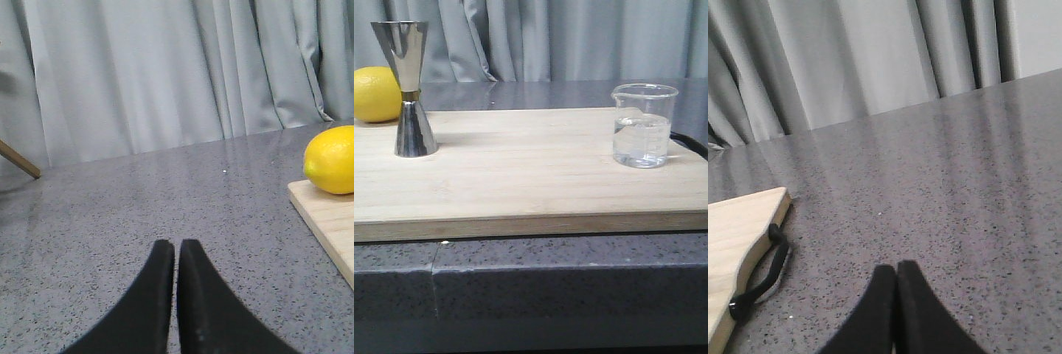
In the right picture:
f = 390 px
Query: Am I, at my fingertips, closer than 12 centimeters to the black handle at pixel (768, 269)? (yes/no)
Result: no
